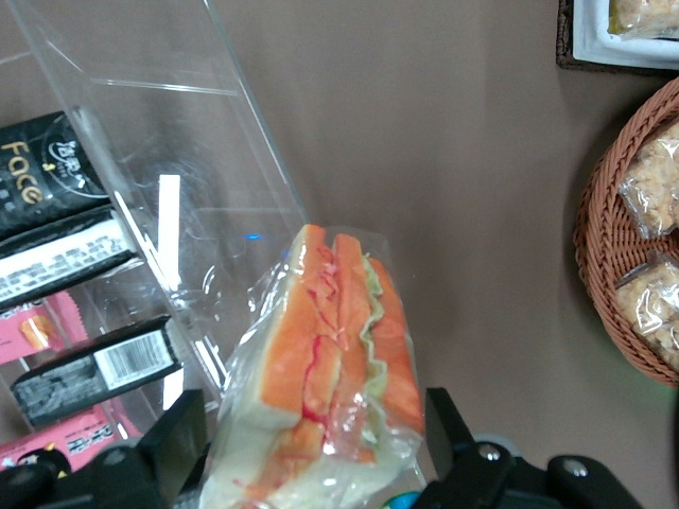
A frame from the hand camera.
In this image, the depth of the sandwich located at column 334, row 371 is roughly 11.1 cm.
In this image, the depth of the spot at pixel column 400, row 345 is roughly 13.2 cm.
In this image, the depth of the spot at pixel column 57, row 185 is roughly 20.4 cm.
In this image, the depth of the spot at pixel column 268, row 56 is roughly 33.0 cm.
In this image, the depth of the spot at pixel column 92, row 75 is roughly 31.1 cm.
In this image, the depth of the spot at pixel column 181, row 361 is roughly 20.2 cm.
